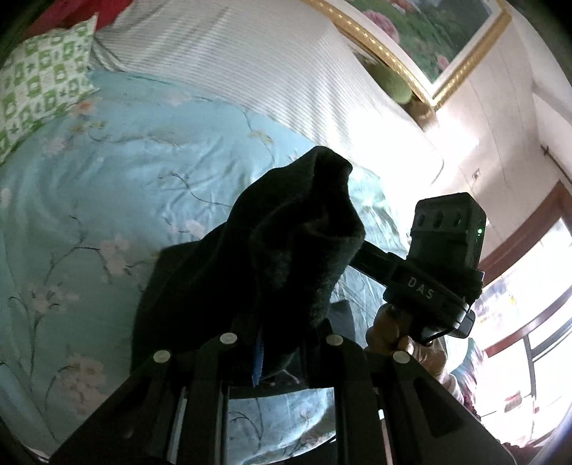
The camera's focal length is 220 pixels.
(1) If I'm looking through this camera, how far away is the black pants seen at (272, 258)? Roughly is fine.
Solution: 8 cm
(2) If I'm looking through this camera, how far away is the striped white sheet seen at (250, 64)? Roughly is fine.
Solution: 40 cm
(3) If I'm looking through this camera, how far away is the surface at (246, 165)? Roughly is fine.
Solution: 41 cm
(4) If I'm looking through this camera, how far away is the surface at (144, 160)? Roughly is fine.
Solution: 29 cm
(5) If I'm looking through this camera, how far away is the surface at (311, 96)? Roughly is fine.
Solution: 49 cm
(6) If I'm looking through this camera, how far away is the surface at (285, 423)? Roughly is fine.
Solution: 19 cm
